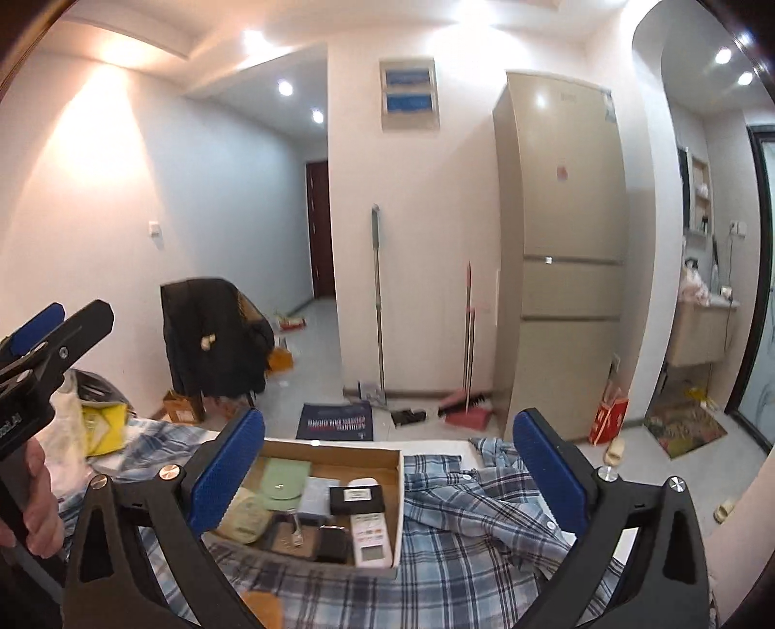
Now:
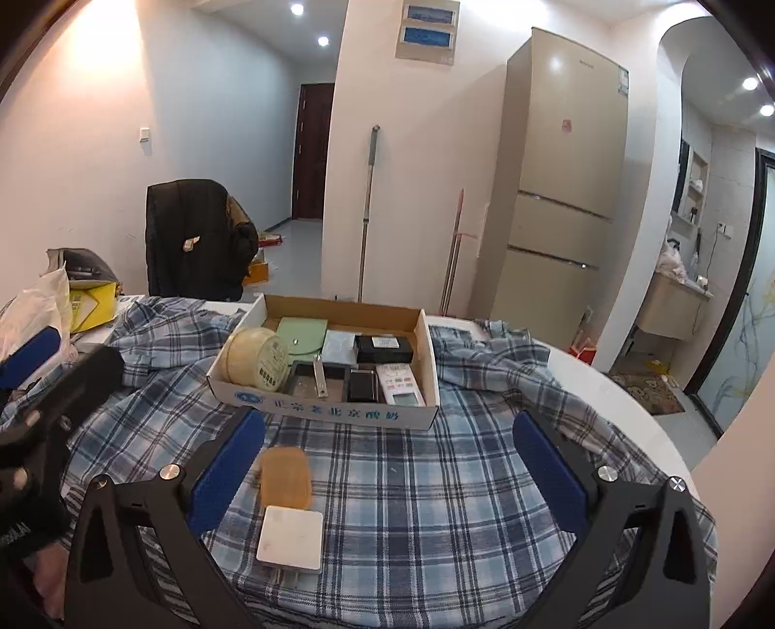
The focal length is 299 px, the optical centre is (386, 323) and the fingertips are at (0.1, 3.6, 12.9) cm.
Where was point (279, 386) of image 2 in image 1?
[258, 536]
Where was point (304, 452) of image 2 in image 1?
[279, 596]
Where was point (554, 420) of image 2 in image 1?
[533, 561]
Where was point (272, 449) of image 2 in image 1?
[252, 591]
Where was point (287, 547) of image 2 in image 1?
out of view
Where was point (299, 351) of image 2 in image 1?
[281, 497]
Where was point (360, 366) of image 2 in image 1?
[333, 518]
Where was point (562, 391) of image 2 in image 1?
[539, 538]
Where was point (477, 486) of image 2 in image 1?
out of view
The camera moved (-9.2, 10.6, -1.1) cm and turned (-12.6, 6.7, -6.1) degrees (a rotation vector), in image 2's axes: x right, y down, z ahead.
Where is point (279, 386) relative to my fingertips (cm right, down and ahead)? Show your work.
Match in image 1: (258, 536)
Lens distortion: too large to triangulate
Depth ≈ 31.4 cm
Right of the camera ≈ -12.0 cm
Down from the camera ≈ 7.1 cm
From the fingertips = (right, down, depth) - fingertips = (-12.0, 7.1, 31.4) - (0.1, 3.6, 12.9) = (-12.1, 3.5, 18.5) cm
Between the fingers? no
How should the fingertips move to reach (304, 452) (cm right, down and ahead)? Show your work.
Match in image 1: (279, 596)
Lens distortion: too large to triangulate
Depth ≈ 23.9 cm
Right of the camera ≈ -7.2 cm
Down from the camera ≈ 11.5 cm
From the fingertips = (right, down, depth) - fingertips = (-7.2, 11.5, 23.9) - (0.1, 3.6, 12.9) = (-7.3, 7.9, 11.0) cm
Between the fingers? no
